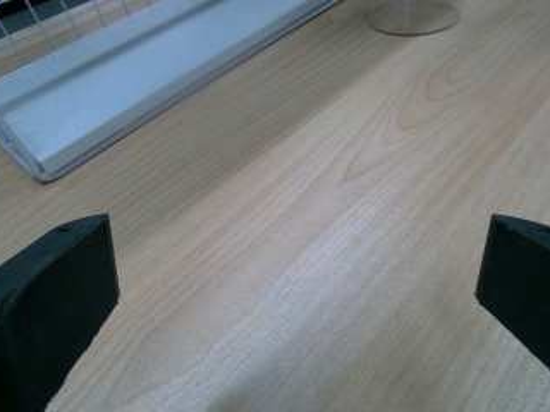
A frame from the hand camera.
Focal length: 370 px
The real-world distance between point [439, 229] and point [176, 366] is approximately 11.0 centimeters.
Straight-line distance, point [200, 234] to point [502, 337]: 11.7 centimeters.
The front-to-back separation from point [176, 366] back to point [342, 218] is 3.4 centimeters.
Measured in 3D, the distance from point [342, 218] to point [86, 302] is 10.8 centimeters.
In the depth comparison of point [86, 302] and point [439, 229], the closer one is point [86, 302].
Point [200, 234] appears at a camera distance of 16.4 centimeters.
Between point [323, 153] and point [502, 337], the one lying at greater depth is point [323, 153].
